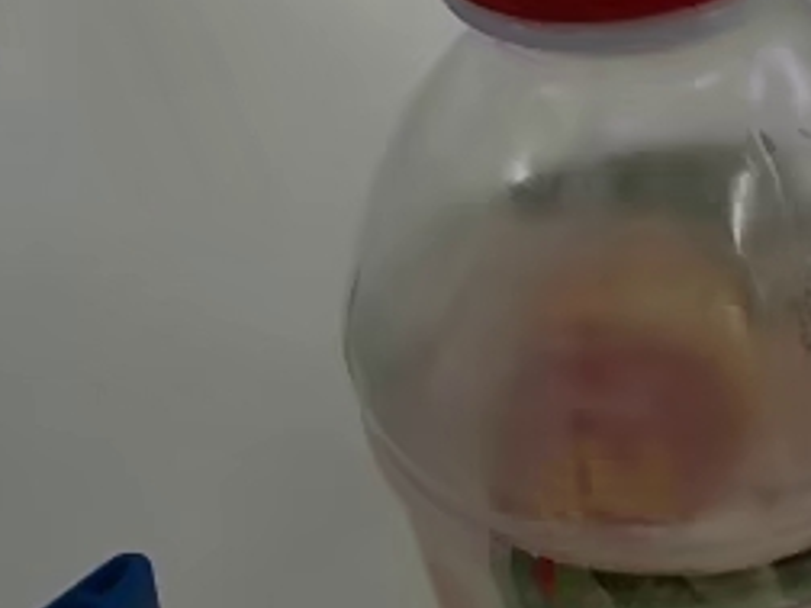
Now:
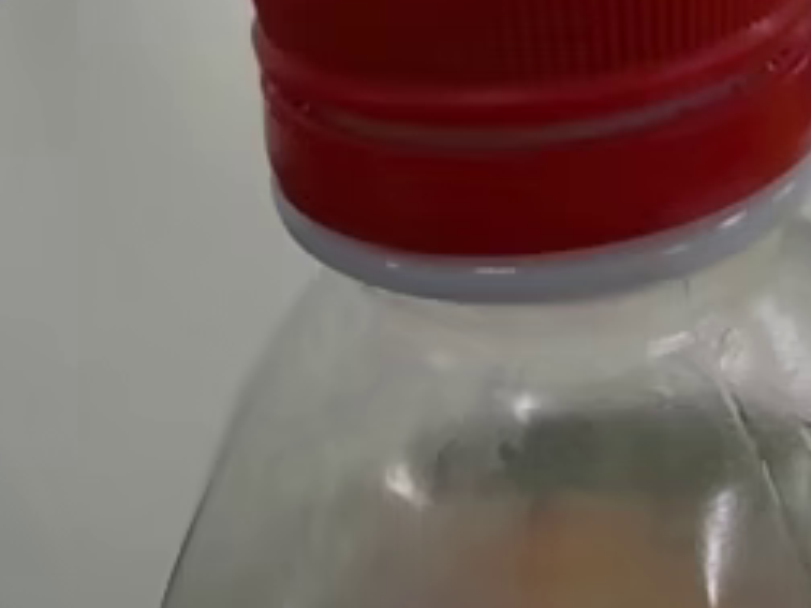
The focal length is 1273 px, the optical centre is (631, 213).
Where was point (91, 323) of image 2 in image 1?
[144, 175]
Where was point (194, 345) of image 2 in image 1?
[240, 192]
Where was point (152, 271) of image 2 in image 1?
[197, 130]
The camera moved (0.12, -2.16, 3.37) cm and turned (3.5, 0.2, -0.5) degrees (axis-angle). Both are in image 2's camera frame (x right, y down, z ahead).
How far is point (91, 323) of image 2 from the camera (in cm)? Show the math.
Match in image 1: (144, 175)
Lens distortion: small
Without the rotation = (144, 175) rotated by (-3.5, -0.2, 0.5) degrees = (139, 249)
Disparity in y = 249 - 323 = -74 px
Pixels from centre = 249 - 213 = 36 px
Depth = (focal length × move down - pixels from centre × move ahead) / disparity = (1273 × (-2.16) - 36 × 3.37) / (-74) = (-2749.68 - 121.32) / (-74) = -2871 / (-74) = 38.8 cm
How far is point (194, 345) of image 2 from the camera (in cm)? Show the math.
Match in image 1: (240, 192)
Lens distortion: small
Without the rotation = (240, 192) rotated by (-3.5, -0.2, 0.5) degrees = (235, 266)
Disparity in y = 266 - 345 = -79 px
Pixels from centre = 266 - 213 = 53 px
Depth = (focal length × move down - pixels from centre × move ahead) / disparity = (1273 × (-2.16) - 53 × 3.37) / (-79) = (-2749.68 - 178.61) / (-79) = -2928.29 / (-79) = 37.1 cm
